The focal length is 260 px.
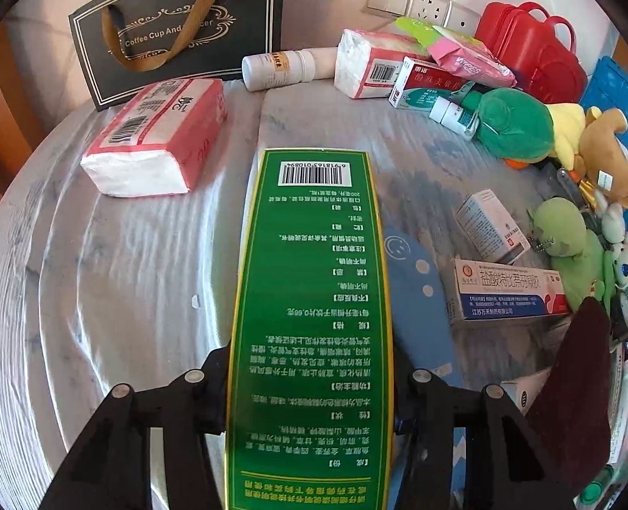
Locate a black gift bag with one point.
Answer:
[176,34]

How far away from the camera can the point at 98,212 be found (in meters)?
0.15

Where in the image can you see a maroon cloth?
(576, 397)

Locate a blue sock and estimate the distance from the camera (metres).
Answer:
(415, 304), 0.137 metres

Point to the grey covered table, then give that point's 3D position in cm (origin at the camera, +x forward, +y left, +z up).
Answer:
(95, 292), at (12.4, 14.3, -2.4)

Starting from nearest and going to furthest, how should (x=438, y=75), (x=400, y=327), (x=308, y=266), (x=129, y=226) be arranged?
(x=308, y=266), (x=400, y=327), (x=129, y=226), (x=438, y=75)

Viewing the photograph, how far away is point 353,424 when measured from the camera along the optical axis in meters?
0.06

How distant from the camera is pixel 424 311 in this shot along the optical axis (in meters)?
0.14

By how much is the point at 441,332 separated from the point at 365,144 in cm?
16.5

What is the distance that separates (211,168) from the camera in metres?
0.18

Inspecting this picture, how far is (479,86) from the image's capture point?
234 mm

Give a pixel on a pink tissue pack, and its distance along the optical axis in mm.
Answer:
(154,140), 128 mm

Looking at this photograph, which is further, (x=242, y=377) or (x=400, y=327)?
(x=400, y=327)

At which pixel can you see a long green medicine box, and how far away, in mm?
(310,270), 89 mm

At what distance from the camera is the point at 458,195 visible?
20.2 centimetres

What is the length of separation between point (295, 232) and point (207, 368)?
60mm

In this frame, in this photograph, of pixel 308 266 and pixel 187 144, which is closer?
pixel 308 266

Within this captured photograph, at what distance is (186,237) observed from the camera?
5.96 inches

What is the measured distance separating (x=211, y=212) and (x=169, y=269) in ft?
0.15

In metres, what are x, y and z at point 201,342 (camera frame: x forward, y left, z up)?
(0.123, 0.059, -0.046)

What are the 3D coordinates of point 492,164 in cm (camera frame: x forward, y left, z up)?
(24.2, -21.5, 10.9)

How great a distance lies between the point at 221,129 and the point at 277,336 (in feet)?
0.66

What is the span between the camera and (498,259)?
0.15 metres
